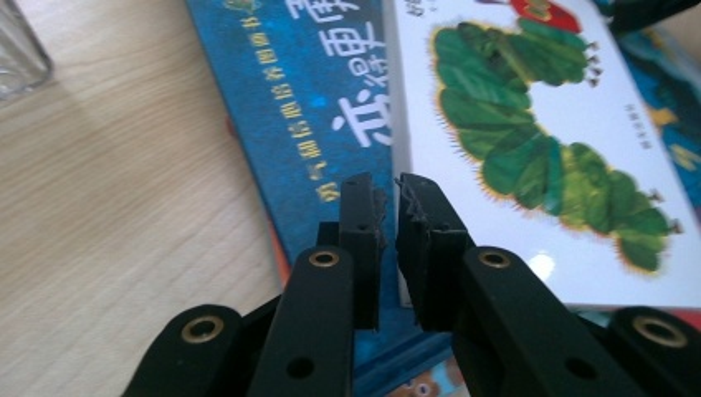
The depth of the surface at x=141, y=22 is 17.5 centimetres.
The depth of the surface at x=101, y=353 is 11.9 centimetres.
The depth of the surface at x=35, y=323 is 11.8 centimetres.
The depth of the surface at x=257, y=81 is 14.2 centimetres.
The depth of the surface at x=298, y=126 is 13.8 centimetres.
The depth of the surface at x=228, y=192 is 15.2 centimetres.
